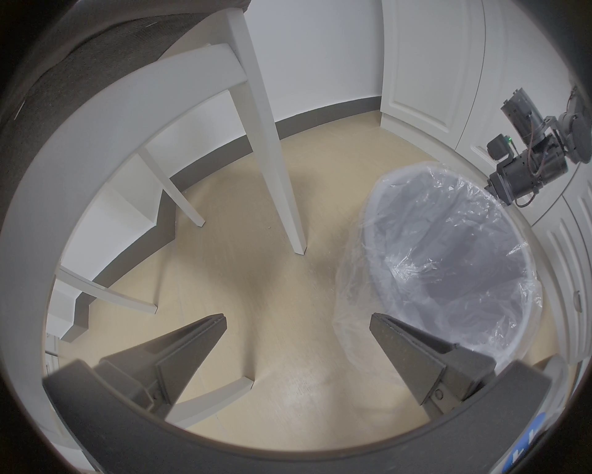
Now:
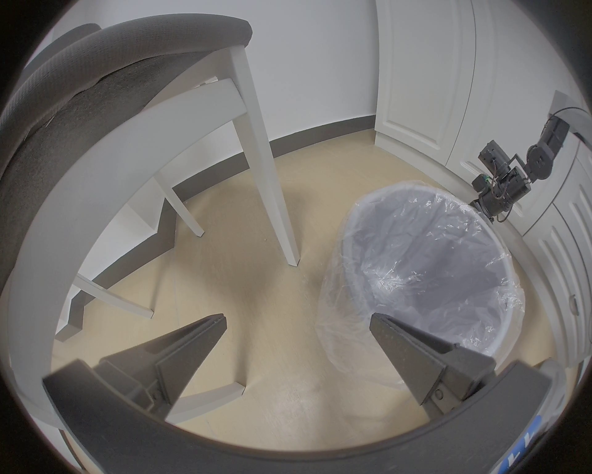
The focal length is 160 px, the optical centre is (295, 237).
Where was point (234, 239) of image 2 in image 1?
[237, 228]
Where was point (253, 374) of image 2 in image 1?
[262, 368]
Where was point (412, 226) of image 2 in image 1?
[431, 212]
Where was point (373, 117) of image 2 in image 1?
[378, 98]
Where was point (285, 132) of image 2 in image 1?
[286, 114]
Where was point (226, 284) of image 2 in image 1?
[230, 275]
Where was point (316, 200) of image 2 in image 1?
[322, 184]
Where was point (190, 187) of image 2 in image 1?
[189, 176]
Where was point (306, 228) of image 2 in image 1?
[313, 214]
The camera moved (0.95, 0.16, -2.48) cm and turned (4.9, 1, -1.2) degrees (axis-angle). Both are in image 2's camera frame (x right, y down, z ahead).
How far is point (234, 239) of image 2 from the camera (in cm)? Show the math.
Same point in image 1: (237, 228)
Lens distortion: small
Without the rotation = (237, 228) rotated by (-4.9, -1, 1.2) degrees = (234, 240)
Parallax in y = 240 - 239 = 1 px, too small to triangulate
Depth: about 49.5 cm
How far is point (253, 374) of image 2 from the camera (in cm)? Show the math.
Same point in image 1: (262, 368)
Lens distortion: too large to triangulate
Depth: about 27.1 cm
